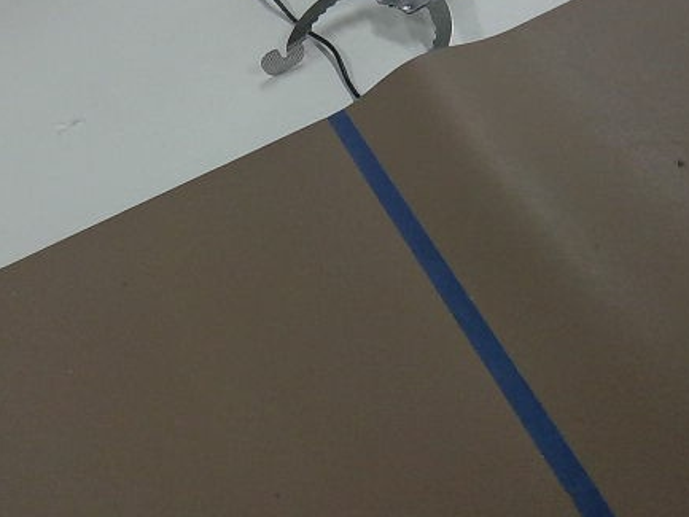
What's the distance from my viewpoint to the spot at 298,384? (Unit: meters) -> about 0.309 m
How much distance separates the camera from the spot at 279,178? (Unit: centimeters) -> about 36.5 cm
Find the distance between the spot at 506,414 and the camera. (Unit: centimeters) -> about 28.8 cm
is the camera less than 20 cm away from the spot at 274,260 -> no
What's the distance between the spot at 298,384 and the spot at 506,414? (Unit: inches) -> about 3.3 in
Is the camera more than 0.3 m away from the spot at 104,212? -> yes
